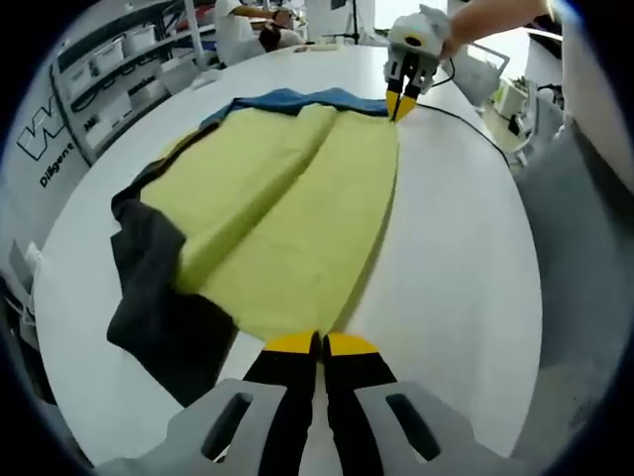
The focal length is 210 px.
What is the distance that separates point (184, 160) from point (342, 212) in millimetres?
246

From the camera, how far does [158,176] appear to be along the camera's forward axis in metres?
0.235

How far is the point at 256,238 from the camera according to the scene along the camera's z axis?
6.54 inches

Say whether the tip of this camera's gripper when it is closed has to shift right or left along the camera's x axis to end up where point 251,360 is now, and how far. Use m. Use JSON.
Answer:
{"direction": "left", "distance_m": 0.044}

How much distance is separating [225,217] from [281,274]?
72 mm

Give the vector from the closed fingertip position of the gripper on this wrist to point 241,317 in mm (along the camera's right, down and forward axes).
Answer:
(-53, 5, 6)

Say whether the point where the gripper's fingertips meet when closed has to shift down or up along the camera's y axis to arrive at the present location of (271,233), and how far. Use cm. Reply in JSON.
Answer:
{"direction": "up", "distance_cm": 5.4}

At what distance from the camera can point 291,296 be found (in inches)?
5.40

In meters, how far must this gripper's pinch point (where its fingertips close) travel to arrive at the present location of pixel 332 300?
0.017

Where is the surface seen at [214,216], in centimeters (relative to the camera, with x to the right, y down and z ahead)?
(-9.9, -2.0, 17.8)

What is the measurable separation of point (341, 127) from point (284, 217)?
0.562 ft

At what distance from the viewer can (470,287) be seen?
136mm

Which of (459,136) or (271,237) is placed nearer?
(271,237)

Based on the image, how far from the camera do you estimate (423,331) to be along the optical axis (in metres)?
0.122

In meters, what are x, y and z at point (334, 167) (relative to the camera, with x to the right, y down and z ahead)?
(0.014, -0.074, 0.213)

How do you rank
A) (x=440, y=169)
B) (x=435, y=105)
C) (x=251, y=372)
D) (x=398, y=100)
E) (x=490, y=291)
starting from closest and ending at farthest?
1. (x=251, y=372)
2. (x=490, y=291)
3. (x=440, y=169)
4. (x=398, y=100)
5. (x=435, y=105)

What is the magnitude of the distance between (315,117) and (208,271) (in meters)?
0.235

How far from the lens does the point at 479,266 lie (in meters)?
0.145

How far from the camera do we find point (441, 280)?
14.1 centimetres

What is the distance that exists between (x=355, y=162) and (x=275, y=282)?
151 mm

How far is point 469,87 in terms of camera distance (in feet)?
2.020

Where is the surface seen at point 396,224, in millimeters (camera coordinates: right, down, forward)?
(64, -11, 171)

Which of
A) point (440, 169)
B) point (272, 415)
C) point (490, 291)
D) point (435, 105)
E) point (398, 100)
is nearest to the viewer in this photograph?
point (272, 415)

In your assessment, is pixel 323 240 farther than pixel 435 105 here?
No

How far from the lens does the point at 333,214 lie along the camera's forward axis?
176 millimetres

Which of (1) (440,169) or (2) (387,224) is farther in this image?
(1) (440,169)

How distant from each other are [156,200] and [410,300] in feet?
0.967
